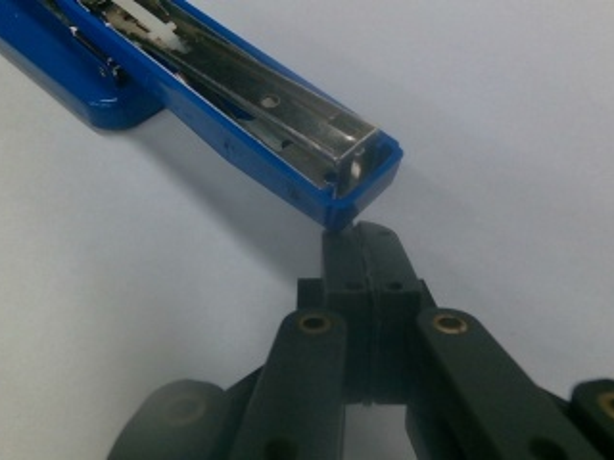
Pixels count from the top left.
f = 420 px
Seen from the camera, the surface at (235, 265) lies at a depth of 0.12 metres.
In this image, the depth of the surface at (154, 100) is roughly 0.14 metres.
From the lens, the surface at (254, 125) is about 0.10 metres away.
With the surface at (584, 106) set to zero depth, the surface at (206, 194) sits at -0.03 metres.
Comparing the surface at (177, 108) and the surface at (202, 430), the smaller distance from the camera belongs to the surface at (202, 430).
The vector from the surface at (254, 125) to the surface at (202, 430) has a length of 0.07 metres.
